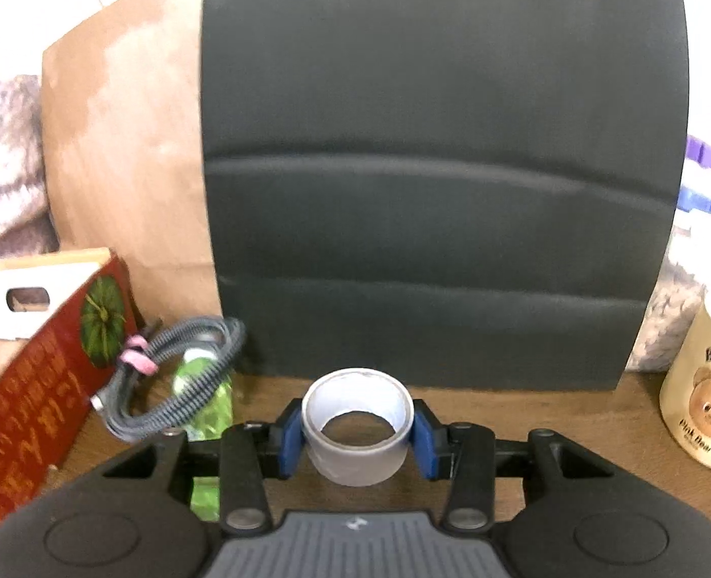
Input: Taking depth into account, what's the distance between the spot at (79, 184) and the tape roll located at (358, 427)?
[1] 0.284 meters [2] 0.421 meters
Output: [1] 0.284 meters
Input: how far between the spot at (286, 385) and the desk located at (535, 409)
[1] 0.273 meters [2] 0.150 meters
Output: [2] 0.150 meters
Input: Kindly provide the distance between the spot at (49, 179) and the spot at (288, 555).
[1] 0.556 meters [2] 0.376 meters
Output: [2] 0.376 meters
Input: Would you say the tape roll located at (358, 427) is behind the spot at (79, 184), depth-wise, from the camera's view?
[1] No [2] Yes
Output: [1] No
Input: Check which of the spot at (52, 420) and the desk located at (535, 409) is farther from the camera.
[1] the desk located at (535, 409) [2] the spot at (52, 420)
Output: [1] the desk located at (535, 409)
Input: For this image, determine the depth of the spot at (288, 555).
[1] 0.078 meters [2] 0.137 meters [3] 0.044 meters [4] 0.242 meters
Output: [3] 0.044 meters
